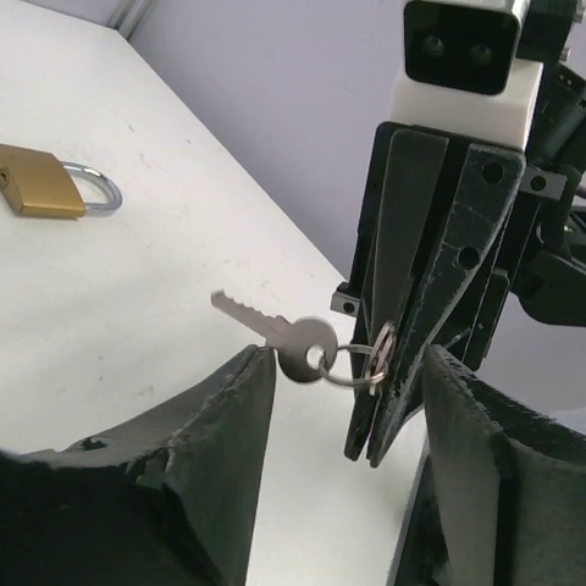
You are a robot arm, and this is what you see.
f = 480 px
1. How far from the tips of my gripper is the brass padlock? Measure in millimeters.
Something like 336 mm.
